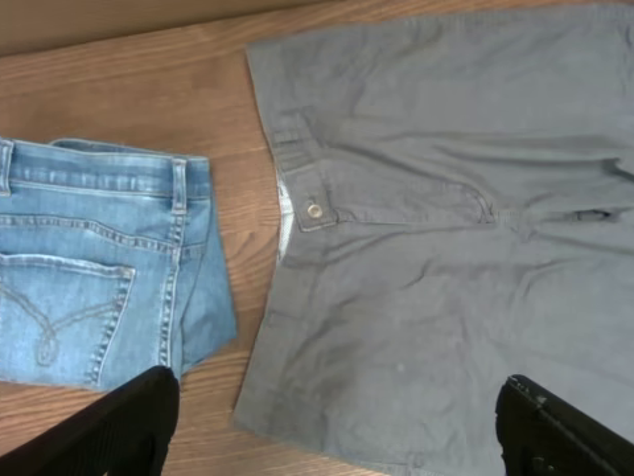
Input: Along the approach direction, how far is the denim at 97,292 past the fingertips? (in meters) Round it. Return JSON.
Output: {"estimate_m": 0.28}
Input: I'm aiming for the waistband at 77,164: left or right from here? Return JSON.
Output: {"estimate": "left"}
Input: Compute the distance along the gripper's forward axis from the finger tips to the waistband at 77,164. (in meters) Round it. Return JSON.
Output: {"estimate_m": 0.32}
